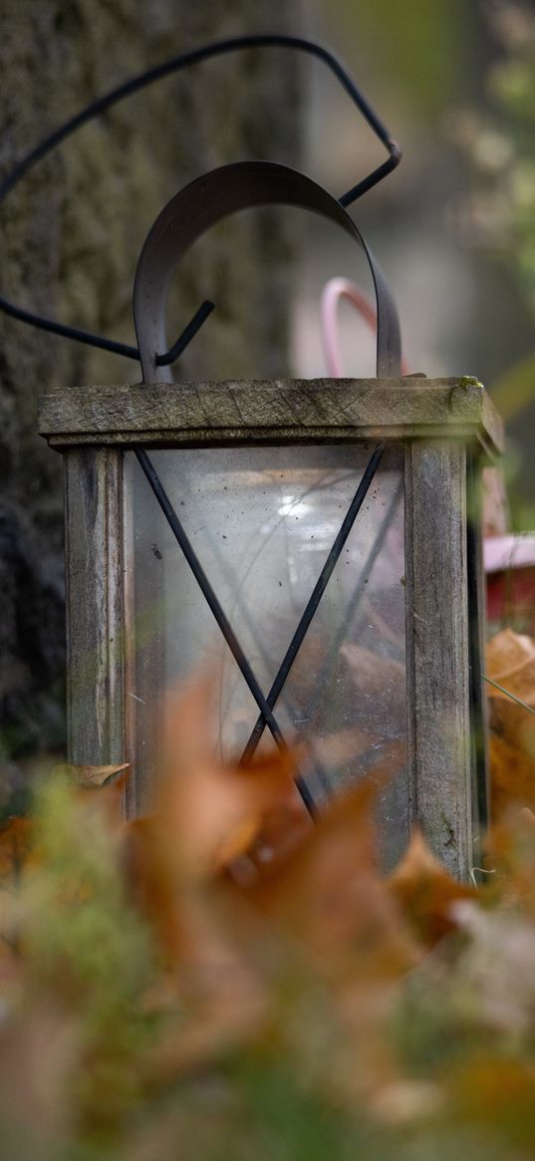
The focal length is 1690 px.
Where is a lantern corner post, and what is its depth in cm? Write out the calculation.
Position in the image: (440, 650)
Endpoints: (433, 441), (457, 877)
Size in the image = √((457 − 433)² + (877 − 441)²) = 437 px
Physical size ≈ 15.1 cm
Depth = focal length × physical size ÷ size in the image = 1690 × 15.1 ÷ 437 = 58.4 cm
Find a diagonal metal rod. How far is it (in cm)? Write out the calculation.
Position in the image: (220, 614)
Endpoints: (137, 447), (315, 816)
Size in the image = √((315 − 137)² + (816 − 447)²) = 410 px
Physical size ≈ 14.4 cm
Depth = focal length × physical size ÷ size in the image = 1690 × 14.4 ÷ 410 = 59.4 cm
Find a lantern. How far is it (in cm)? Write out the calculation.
Position in the image: (283, 551)
Endpoints: (149, 232), (463, 877)
Size in the image = √((463 − 149)² + (877 − 232)²) = 717 px
Physical size ≈ 25.4 cm
Depth = focal length × physical size ÷ size in the image = 1690 × 25.4 ÷ 717 = 59.9 cm
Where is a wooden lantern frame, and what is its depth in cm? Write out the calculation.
Position in the image: (297, 418)
Endpoints: (40, 425), (478, 645)
Size in the image = √((478 − 40)² + (645 − 425)²) = 490 px
Physical size ≈ 17.1 cm
Depth = focal length × physical size ÷ size in the image = 1690 × 17.1 ÷ 490 = 59.0 cm
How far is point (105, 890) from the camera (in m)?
0.417
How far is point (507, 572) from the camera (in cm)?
75.5
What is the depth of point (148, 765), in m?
0.602
